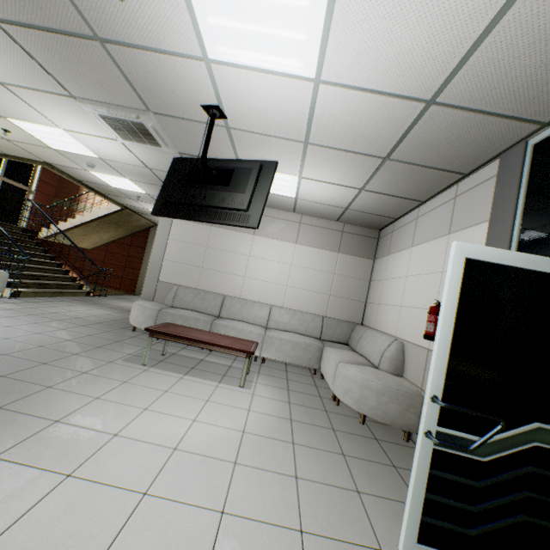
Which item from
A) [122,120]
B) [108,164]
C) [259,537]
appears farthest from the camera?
[108,164]

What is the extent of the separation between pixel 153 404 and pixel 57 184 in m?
14.3

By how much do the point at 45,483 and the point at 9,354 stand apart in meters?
2.50

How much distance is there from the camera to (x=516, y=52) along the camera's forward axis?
182 cm

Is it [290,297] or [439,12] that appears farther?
[290,297]

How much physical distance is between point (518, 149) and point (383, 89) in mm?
1485

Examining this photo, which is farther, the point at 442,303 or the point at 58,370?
the point at 58,370

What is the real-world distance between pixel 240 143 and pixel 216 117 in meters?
0.59

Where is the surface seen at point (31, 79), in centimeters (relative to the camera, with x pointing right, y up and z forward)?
(-293, 235, 331)

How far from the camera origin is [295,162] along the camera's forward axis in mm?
3971

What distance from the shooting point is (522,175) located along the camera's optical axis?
8.41 feet

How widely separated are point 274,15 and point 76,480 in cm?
334

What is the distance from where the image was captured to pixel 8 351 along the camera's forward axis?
342 centimetres

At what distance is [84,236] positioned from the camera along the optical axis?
11.0 metres

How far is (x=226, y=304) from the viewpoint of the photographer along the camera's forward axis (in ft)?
19.9

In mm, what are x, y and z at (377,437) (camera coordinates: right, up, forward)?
(1198, -1900, 3209)

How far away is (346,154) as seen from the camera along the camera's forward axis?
3.46 m

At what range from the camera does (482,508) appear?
1654 millimetres

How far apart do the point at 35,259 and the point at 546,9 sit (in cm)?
1082

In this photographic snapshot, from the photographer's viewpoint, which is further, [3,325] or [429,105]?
[3,325]

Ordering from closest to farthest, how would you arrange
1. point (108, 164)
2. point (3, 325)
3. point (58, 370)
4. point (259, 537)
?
1. point (259, 537)
2. point (58, 370)
3. point (3, 325)
4. point (108, 164)

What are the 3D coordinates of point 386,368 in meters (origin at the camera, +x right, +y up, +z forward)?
(1.60, -1.34, 3.96)

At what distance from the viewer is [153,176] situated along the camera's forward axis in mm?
5930
